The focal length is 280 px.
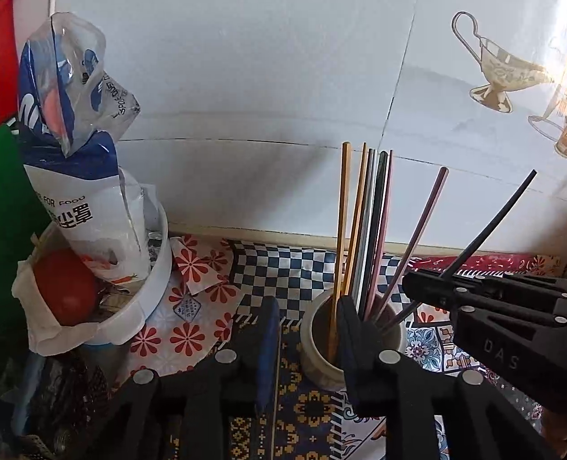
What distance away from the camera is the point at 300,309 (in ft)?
1.065

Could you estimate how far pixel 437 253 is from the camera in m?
0.330

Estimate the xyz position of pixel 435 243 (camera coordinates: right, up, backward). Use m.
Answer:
(0.206, -0.018, -0.335)

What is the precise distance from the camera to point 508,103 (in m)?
0.177

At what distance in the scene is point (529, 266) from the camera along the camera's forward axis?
1.086 ft

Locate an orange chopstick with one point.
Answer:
(340, 233)

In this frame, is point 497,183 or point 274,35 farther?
point 497,183

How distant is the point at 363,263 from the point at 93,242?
0.227 m

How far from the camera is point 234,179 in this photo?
29.2 cm

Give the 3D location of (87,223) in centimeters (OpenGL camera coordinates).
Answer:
(-15.1, 0.5, -17.3)

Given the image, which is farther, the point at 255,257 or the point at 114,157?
the point at 255,257

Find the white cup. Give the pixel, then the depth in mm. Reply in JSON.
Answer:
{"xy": [322, 359], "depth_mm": 198}

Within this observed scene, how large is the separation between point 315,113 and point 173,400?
231 millimetres

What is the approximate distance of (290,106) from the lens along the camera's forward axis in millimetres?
225

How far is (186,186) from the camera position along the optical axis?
303 mm

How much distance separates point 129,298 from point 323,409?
229 mm

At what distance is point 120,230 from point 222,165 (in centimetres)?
12.8

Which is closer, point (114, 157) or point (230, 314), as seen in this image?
point (114, 157)

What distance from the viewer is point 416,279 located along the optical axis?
16.5cm
